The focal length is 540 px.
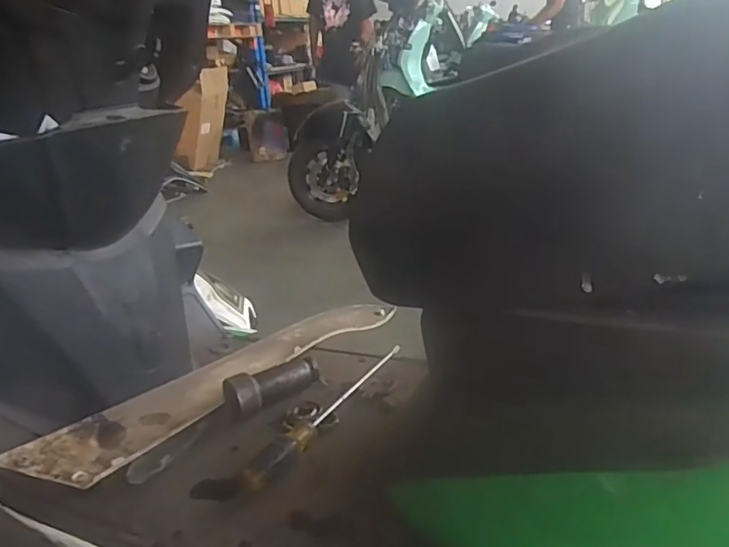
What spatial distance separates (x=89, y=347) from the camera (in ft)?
2.334

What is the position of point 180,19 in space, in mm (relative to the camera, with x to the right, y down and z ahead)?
(-232, -321, 686)

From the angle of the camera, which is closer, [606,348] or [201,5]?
[606,348]

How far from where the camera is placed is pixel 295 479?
1.903ft

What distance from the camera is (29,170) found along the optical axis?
0.565m

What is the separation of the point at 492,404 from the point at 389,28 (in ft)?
7.566

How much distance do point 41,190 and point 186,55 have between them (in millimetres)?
270

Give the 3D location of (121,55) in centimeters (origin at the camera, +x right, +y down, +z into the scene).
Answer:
(-25.8, -23.1, 57.7)

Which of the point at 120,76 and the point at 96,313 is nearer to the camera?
the point at 120,76

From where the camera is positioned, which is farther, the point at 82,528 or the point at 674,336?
the point at 82,528

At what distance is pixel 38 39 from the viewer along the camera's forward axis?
21.92 inches

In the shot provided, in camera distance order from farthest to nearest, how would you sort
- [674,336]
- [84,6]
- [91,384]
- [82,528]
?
[91,384], [82,528], [84,6], [674,336]

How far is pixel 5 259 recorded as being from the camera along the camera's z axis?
0.644 metres

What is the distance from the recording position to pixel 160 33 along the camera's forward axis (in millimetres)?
662

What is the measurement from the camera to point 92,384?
2.363ft

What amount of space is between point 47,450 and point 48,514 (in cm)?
7.3

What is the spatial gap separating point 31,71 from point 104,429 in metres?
0.428

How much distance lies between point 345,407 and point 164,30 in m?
0.521

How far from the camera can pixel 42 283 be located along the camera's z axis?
0.665 meters

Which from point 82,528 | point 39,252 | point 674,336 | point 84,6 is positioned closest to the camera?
point 674,336

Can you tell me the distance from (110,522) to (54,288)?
0.940ft

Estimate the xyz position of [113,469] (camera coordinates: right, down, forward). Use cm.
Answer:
(-28.3, 22.1, 61.2)

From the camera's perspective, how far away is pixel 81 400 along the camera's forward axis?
0.718 meters
